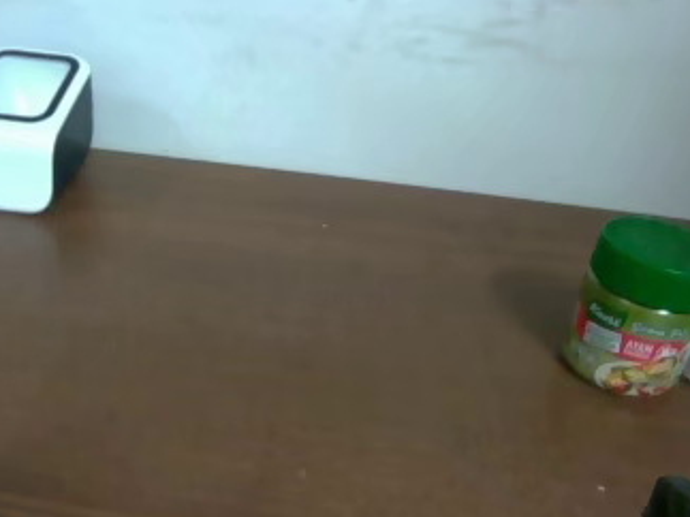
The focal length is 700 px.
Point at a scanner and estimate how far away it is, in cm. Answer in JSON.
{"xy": [16, 129], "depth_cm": 49.0}
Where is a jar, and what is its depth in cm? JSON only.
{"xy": [650, 308], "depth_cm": 36.0}
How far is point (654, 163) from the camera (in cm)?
59.9
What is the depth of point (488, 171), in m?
0.614
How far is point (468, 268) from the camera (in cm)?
50.4
